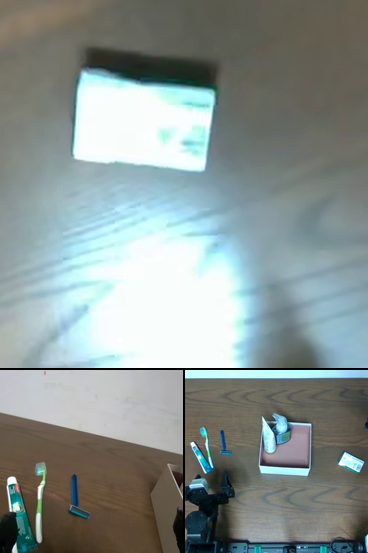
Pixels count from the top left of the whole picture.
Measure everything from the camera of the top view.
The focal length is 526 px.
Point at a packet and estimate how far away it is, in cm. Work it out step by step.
Location: (142, 123)
Endpoints: (75, 102), (213, 119)
Apparent span = √((213 − 75)² + (119 − 102)²) = 139 px
Real span ≈ 8.6 cm
Depth = focal length × real span ÷ apparent span = 526 × 8.6 ÷ 139 = 32.5 cm
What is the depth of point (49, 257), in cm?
37.9
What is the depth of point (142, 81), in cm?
32.8
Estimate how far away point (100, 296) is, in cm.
38.5
